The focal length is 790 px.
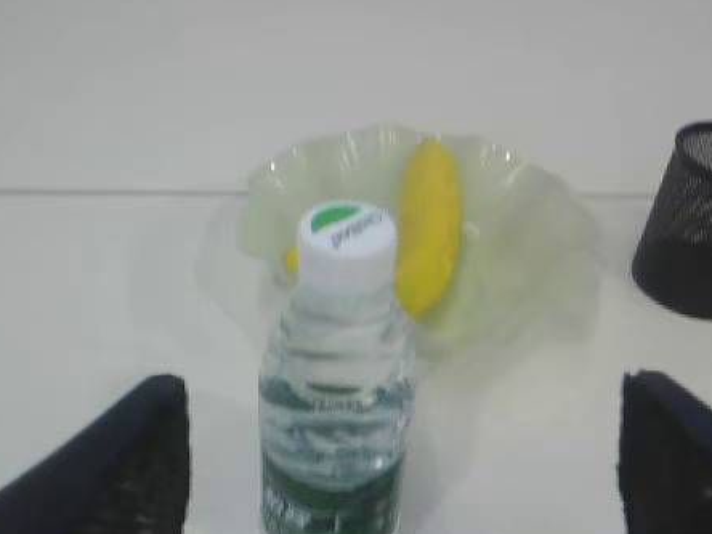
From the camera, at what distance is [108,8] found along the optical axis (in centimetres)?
82.4

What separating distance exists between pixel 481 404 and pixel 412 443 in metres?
0.05

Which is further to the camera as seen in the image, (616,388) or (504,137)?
(504,137)

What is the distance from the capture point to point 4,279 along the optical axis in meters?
0.49

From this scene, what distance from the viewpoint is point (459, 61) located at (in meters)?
0.78

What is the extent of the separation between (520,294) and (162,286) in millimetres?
217

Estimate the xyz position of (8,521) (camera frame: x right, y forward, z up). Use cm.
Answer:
(-3.4, 8.2, -2.5)

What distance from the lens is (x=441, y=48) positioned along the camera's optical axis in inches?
31.48

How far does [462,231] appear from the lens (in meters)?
0.54

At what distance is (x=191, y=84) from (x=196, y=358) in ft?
1.12

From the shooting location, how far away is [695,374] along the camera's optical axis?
456 millimetres

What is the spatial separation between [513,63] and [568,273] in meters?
0.39

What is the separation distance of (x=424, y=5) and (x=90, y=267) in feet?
1.81

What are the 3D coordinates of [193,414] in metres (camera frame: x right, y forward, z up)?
(-0.083, 0.414, -0.075)

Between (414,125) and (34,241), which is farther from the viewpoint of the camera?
(414,125)

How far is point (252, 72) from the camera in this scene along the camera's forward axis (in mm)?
728

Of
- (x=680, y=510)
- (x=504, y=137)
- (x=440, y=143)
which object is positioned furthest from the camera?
(x=504, y=137)

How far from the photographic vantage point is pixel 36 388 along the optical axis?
42.2 cm

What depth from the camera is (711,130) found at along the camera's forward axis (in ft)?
1.60

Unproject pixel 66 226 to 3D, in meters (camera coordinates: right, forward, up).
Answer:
(-0.190, 0.529, 0.027)

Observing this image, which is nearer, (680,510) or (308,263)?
(680,510)

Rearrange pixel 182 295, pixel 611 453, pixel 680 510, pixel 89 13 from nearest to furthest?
1. pixel 680 510
2. pixel 611 453
3. pixel 182 295
4. pixel 89 13

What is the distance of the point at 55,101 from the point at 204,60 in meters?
0.14
